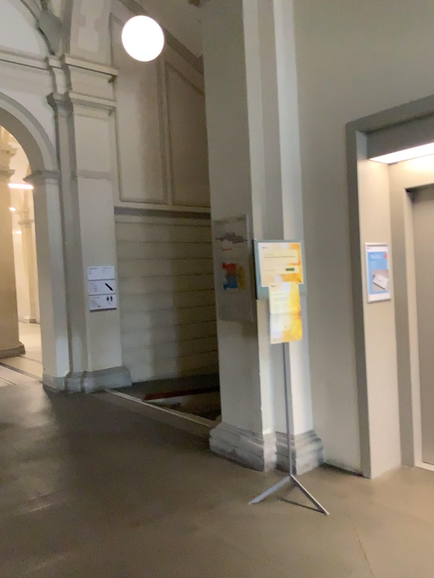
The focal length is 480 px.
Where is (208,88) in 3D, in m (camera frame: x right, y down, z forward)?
(-0.07, -1.68, 4.16)

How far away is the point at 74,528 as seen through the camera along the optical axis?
3.10 metres

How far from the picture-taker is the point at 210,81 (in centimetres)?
416

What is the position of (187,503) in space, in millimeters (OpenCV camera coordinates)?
(-200, 1551, 3377)

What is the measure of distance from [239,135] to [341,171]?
0.94m

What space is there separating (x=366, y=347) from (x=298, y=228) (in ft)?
3.67

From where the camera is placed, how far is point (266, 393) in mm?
3914

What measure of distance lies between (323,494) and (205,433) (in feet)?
5.43

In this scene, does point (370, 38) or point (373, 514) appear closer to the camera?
point (373, 514)

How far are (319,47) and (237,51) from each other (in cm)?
68

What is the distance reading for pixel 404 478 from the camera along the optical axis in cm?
364

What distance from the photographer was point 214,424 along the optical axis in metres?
4.93

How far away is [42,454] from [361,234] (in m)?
3.40

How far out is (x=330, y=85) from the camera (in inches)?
149

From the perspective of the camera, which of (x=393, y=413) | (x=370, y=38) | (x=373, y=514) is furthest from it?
(x=393, y=413)

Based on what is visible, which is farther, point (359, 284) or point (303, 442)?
point (303, 442)

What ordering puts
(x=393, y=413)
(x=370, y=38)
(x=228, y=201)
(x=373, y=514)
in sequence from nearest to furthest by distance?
(x=373, y=514)
(x=370, y=38)
(x=393, y=413)
(x=228, y=201)

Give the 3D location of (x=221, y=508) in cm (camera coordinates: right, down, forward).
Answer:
(4, 154, 329)

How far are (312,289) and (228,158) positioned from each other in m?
1.33

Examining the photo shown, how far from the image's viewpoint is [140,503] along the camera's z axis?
340 cm

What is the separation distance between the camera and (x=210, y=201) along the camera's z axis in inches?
169

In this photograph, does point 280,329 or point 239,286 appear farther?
point 239,286

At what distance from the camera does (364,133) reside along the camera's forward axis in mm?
3611
